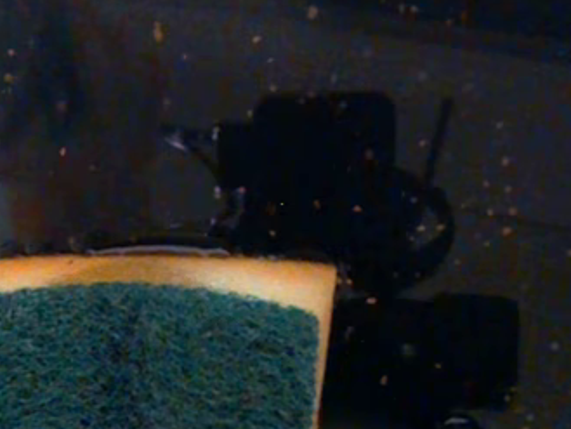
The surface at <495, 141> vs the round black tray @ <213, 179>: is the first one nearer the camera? I don't see any round black tray in this image.
Can you tell if the surface at <49, 65> is more than 60mm away from the camera? yes
Tell me whether the surface at <106, 388> is closer to the camera than the surface at <405, 108>. yes
